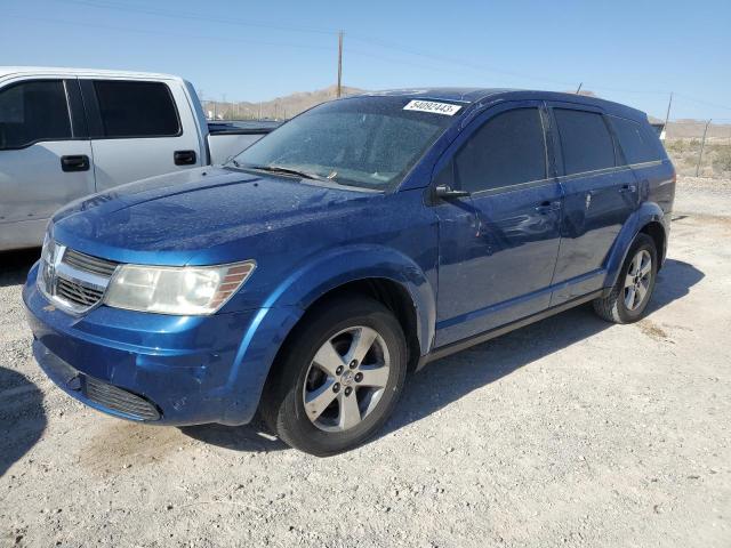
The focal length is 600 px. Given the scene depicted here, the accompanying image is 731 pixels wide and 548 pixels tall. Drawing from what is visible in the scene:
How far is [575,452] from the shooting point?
10.3 ft

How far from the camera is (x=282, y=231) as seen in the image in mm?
2623

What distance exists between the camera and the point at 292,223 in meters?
2.68

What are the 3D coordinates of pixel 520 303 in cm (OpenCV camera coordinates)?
(98, 18, 382)

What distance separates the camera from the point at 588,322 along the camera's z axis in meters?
5.14

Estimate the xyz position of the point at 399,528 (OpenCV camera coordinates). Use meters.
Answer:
(0.14, 1.06, 2.51)

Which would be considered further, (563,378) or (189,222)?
(563,378)

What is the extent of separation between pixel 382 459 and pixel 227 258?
1290mm

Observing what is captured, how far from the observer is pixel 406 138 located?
341 cm

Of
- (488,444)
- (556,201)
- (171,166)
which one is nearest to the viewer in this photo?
(488,444)

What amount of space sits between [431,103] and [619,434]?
2.18 metres

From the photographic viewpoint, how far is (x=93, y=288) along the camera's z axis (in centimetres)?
259

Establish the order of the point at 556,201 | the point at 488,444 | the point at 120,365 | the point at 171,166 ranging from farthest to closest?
1. the point at 171,166
2. the point at 556,201
3. the point at 488,444
4. the point at 120,365

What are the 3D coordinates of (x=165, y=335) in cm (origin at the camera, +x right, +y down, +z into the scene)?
(-79, 24, 237)

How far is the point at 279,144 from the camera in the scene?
3.97 meters

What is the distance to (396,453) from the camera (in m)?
3.04

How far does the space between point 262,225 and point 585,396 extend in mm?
2358

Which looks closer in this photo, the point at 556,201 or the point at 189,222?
the point at 189,222

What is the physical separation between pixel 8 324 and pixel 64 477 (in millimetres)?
2163

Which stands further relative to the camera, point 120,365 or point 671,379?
point 671,379

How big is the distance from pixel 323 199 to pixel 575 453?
72.3 inches

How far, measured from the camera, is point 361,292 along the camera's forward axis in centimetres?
296

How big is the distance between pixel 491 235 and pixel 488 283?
284mm
